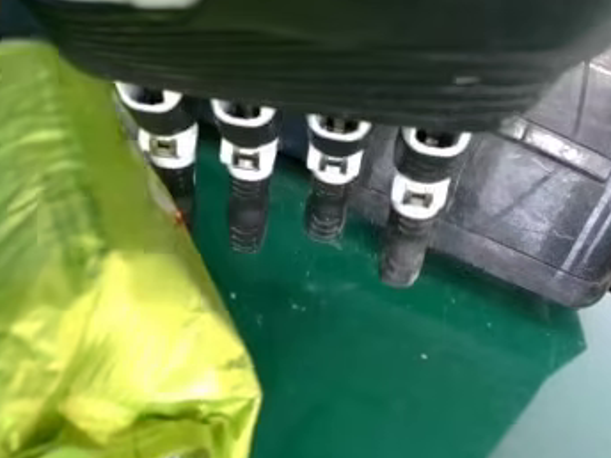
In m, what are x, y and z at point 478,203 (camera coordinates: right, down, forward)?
(0.063, -0.010, 0.235)

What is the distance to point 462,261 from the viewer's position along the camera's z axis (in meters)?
0.26

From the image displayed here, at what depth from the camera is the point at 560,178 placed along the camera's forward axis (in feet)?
0.74

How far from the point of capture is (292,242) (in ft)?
0.76

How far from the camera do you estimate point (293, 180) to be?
0.27 m

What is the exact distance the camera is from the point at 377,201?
0.796ft

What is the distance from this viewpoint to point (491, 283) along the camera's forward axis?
25.9 centimetres

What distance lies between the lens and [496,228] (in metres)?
0.24

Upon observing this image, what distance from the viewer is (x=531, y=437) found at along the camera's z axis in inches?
7.51

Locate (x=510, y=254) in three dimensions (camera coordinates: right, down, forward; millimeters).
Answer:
(77, 9, 241)

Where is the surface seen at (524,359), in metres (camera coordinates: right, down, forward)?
(0.077, 0.045, 0.223)

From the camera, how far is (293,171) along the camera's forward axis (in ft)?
0.89
